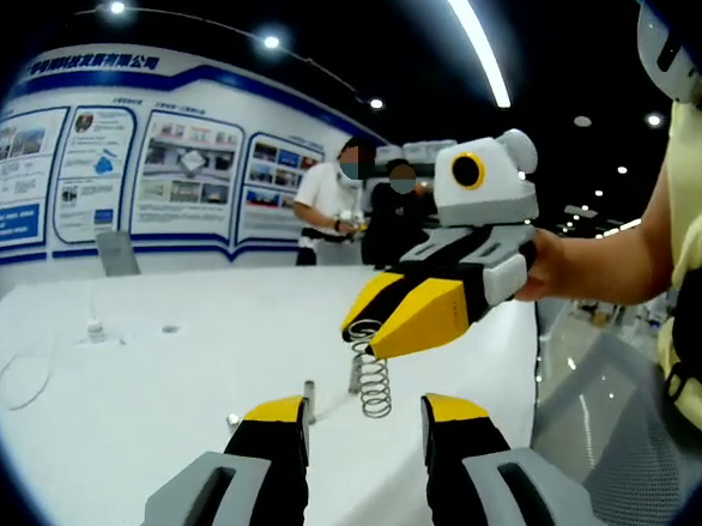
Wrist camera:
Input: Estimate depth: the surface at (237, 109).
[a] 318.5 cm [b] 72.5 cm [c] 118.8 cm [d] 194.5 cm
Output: d
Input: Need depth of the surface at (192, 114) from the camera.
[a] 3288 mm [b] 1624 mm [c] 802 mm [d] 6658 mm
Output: b
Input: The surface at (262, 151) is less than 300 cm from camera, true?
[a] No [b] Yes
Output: b
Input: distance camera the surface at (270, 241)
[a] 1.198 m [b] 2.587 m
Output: b
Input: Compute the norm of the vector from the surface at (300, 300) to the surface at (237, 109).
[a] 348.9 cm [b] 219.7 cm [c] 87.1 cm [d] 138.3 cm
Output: b
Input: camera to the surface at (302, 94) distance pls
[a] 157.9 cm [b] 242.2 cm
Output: b
